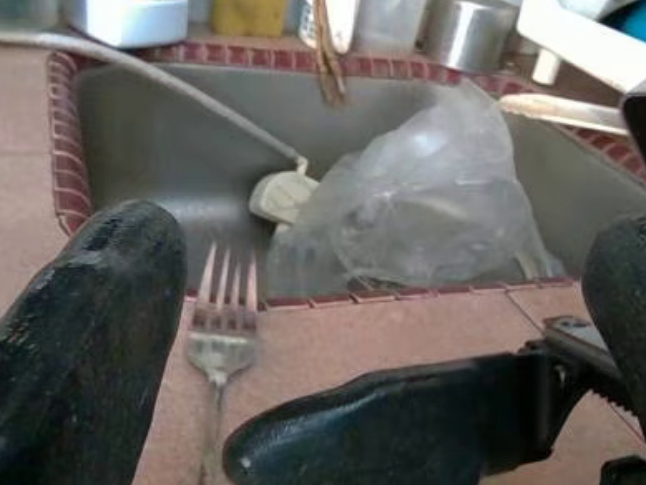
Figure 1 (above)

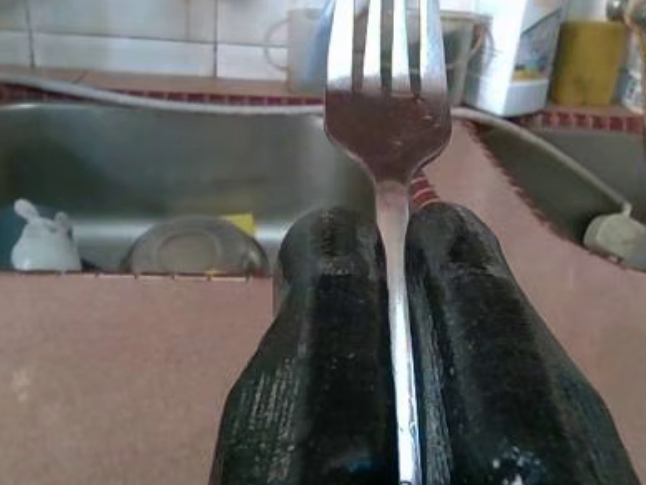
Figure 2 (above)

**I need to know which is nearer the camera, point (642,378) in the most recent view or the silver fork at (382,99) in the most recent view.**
the silver fork at (382,99) in the most recent view

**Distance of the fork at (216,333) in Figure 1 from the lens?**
23.6 cm

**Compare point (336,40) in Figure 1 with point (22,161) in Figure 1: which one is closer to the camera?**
point (22,161) in Figure 1

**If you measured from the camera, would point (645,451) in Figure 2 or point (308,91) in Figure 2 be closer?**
point (645,451) in Figure 2

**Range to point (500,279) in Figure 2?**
7.6 cm

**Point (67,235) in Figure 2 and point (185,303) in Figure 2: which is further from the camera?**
point (67,235) in Figure 2

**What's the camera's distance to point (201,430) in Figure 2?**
25.8 cm

